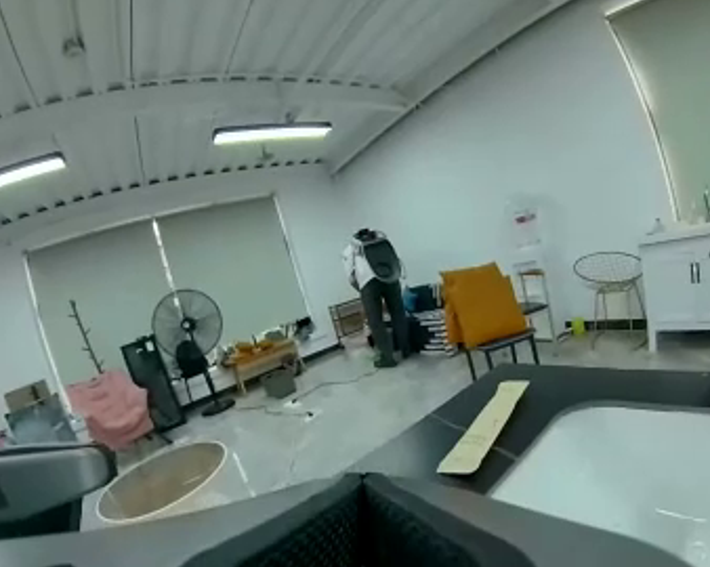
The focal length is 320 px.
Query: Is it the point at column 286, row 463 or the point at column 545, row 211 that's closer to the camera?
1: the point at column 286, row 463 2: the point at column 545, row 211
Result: 1: the point at column 286, row 463
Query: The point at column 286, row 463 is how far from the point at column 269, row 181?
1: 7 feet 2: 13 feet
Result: 2: 13 feet
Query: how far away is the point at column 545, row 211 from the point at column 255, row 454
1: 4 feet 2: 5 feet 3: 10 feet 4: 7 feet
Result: 3: 10 feet
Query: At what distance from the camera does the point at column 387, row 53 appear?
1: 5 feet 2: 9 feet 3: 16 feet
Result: 2: 9 feet
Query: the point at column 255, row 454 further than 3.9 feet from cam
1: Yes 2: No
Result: 1: Yes
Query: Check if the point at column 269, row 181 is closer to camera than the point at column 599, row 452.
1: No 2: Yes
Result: 1: No
